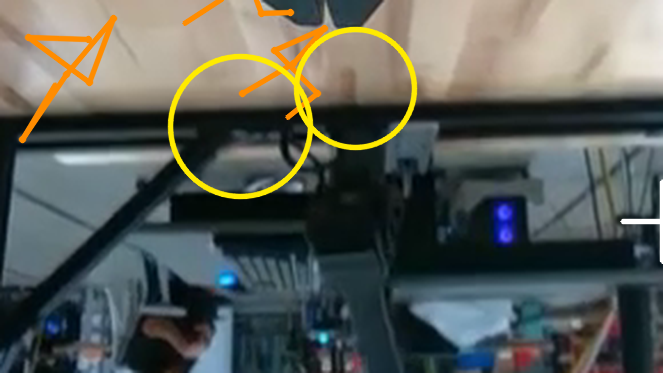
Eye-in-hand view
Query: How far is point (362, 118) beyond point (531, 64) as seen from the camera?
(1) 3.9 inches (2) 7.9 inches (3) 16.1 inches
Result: 1
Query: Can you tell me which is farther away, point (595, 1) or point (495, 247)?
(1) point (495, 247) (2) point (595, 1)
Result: 1
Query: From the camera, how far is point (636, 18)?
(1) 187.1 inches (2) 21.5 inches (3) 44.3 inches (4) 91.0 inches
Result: 2
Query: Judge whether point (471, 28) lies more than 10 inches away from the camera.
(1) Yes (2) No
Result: 1
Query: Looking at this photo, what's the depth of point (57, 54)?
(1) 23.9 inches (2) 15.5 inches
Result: 1
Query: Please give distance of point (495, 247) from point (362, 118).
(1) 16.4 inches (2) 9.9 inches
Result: 1
